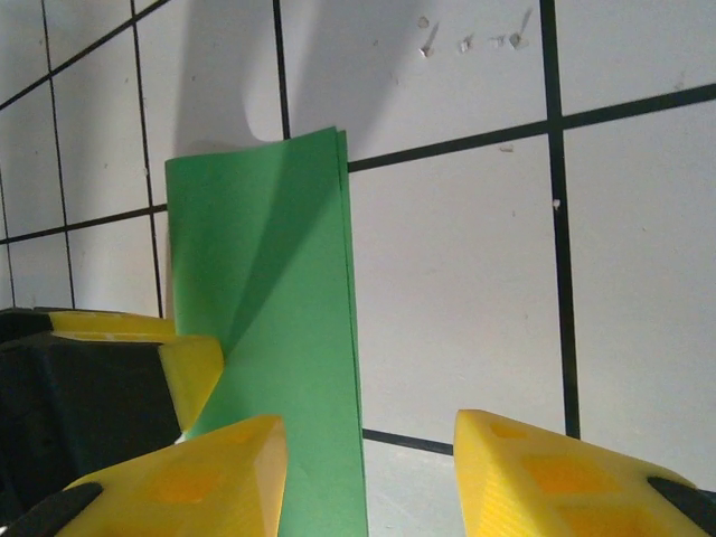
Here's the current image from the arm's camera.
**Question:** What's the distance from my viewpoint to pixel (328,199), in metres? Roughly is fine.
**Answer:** about 0.17 m

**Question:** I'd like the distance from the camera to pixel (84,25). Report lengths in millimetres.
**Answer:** about 258 mm

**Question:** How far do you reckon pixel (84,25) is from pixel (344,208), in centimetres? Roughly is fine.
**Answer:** about 22 cm

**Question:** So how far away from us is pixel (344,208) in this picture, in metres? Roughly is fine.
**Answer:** about 0.17 m

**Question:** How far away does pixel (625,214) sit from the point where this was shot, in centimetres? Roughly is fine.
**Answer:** about 12 cm

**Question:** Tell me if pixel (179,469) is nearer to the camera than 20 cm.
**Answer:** yes

